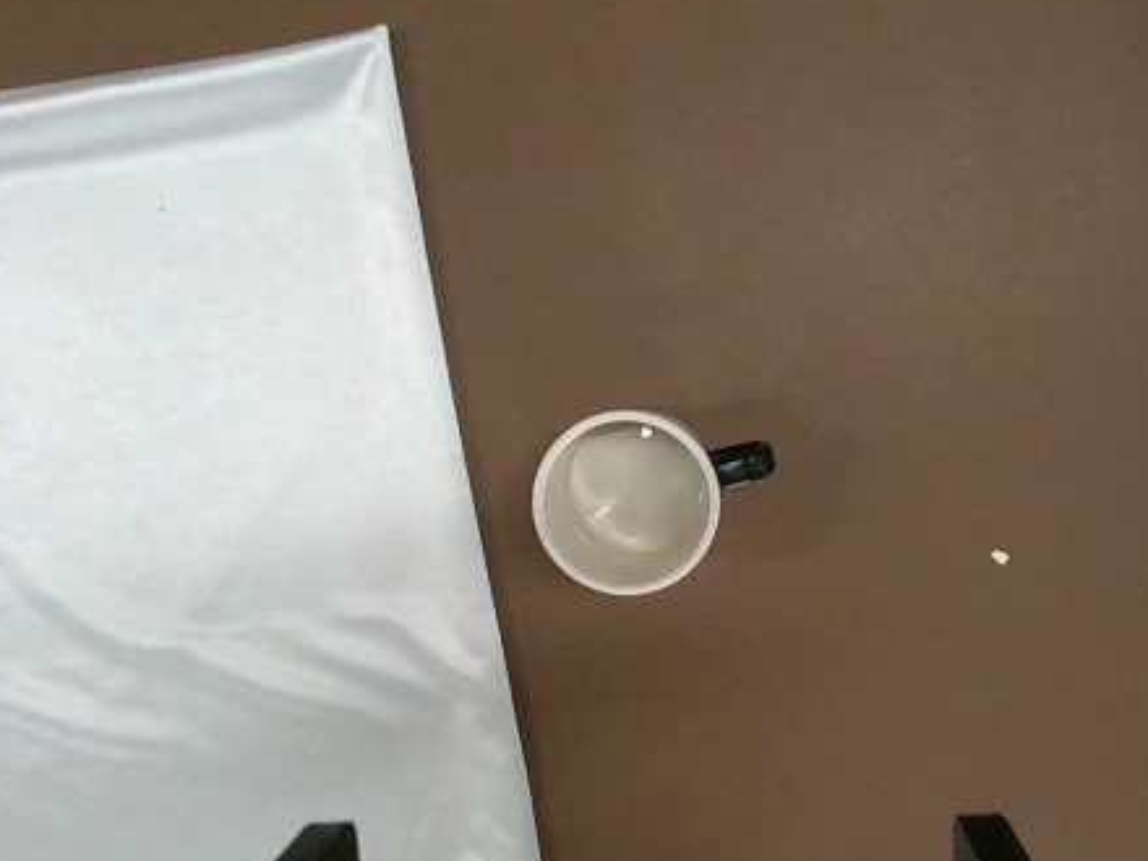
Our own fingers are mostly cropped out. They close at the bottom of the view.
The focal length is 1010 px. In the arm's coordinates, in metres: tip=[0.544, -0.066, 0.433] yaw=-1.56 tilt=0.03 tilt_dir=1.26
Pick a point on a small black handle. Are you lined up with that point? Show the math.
Small black handle: at (739, 463)
Where the gripper would land: (719, 509)
Gap right in the image ≈ 0.010 m
Gap up in the image ≈ 0.021 m
Image right, in the arm's axes = (cos(yaw), sin(yaw)) = (cos(-1.56), sin(-1.56)) = (0.011, -1.000)
Image up, in the arm's axes = (-sin(yaw), cos(yaw)) = (1.000, 0.011)
Move = gap right × image right + gap up × image up = 0.010 × (0.011, -1.000) + 0.021 × (1.000, 0.011) = (0.021, -0.010) m
Goal = tip + move = (0.544, -0.066) + (0.021, -0.010) = (0.565, -0.076) m
Distance to move = √(0.021² + (-0.010)²) = 0.023 m
Lined up (within 0.02 m)? 0.023 ≥ 0.02, so no
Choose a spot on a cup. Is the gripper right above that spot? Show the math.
Cup: at (630, 486)
Where the gripper would land: (719, 509)
Gap right in the image ≈ -0.055 m
Gap up in the image ≈ 0.002 m
Image right, in the arm's axes = (cos(yaw), sin(yaw)) = (cos(-1.56), sin(-1.56)) = (0.011, -1.000)
Image up, in the arm's axes = (-sin(yaw), cos(yaw)) = (1.000, 0.011)
Move = gap right × image right + gap up × image up = -0.055 × (0.011, -1.000) + 0.002 × (1.000, 0.011) = (0.001, 0.055) m
Goal = tip + move = (0.544, -0.066) + (0.001, 0.055) = (0.545, -0.011) m
Distance to move = √(0.001² + 0.055²) = 0.055 m
Lined up (within 0.02 m)? 0.055 ≥ 0.02, so no
